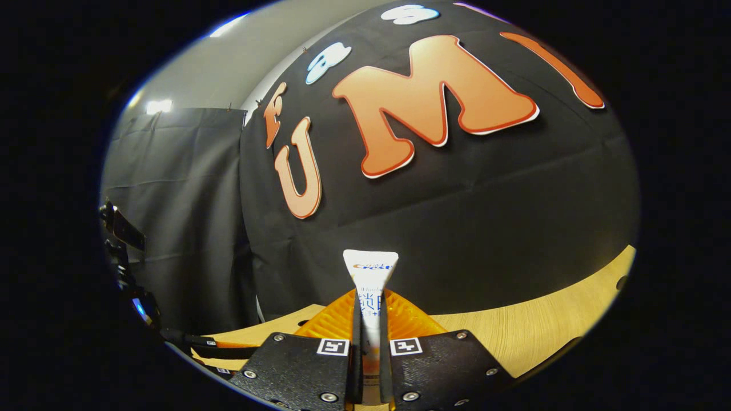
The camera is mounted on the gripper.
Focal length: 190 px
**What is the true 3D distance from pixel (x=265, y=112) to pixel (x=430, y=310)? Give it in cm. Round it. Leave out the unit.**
114

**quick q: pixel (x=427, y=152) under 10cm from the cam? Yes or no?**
No

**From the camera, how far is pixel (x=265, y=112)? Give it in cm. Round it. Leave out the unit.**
72

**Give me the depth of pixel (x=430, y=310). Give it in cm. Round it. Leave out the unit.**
32

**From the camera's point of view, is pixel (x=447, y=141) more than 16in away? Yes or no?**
No

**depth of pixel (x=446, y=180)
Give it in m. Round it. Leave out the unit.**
0.26

